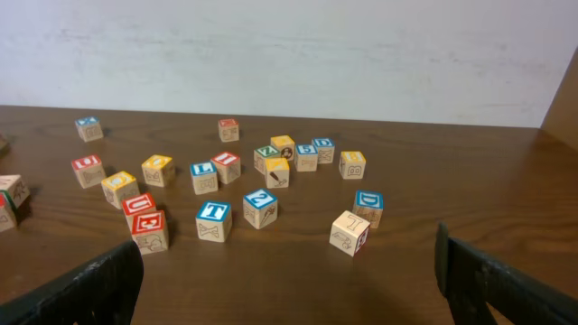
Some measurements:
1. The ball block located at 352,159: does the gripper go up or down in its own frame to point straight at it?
In the end effector's frame, the vertical direction toward the ball block located at 352,159 is down.
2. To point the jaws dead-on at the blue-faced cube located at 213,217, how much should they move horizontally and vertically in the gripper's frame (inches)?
In the tool frame, pointing the fingers straight at the blue-faced cube located at 213,217 calls for a shift of 3.0 in left and 4.3 in down.
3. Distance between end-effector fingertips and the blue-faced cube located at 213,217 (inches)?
From the fingertips, the distance to the blue-faced cube located at 213,217 comes to 8.9 in.
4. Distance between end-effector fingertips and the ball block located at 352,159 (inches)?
From the fingertips, the distance to the ball block located at 352,159 comes to 13.6 in.
